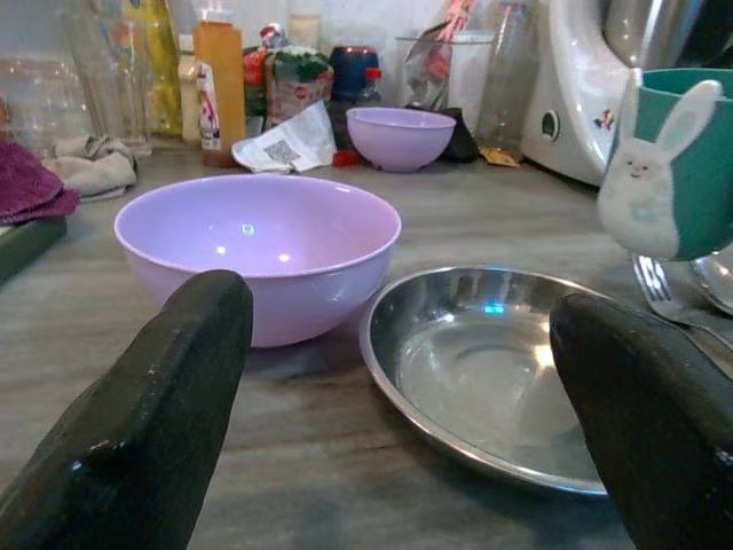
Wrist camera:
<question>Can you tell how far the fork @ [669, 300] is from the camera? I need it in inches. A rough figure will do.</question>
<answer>approx. 13 in</answer>
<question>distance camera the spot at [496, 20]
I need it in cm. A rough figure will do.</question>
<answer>approx. 64 cm</answer>
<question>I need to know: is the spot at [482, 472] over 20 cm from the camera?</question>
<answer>nope</answer>
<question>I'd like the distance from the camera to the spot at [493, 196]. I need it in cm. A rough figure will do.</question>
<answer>approx. 52 cm</answer>
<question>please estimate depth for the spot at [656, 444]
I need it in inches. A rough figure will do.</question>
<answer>approx. 3 in</answer>
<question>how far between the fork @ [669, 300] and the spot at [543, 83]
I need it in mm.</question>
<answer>approx. 375 mm</answer>
